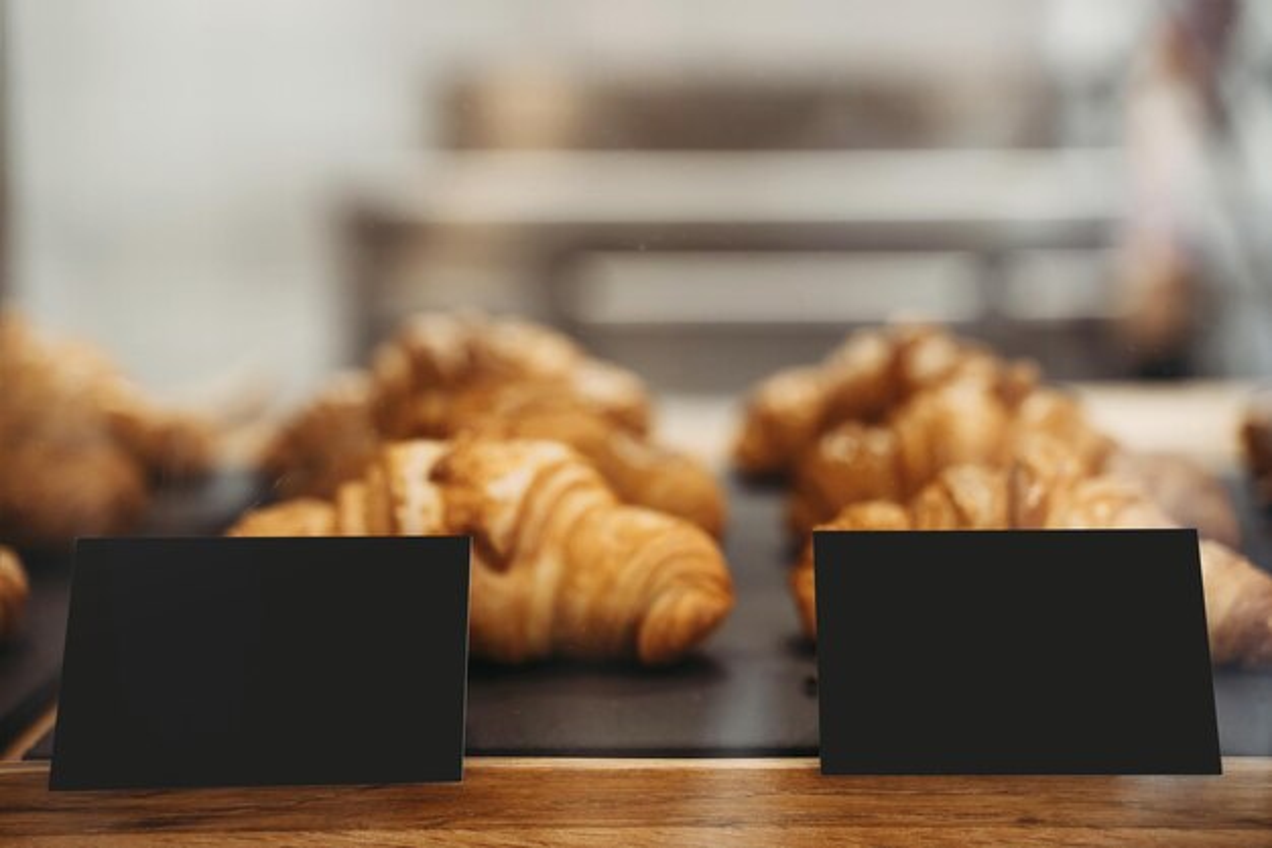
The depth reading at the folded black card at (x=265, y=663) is 405 millimeters.
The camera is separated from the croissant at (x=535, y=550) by 481 millimeters.
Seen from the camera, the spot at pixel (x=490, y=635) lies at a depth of 480 millimeters.
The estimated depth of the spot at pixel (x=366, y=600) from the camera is 409 millimeters.
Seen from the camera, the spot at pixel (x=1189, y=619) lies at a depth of 408 millimeters.
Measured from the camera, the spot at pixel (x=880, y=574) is 410 millimeters away.
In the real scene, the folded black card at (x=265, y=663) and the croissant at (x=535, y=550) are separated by 98 millimeters, point to point.
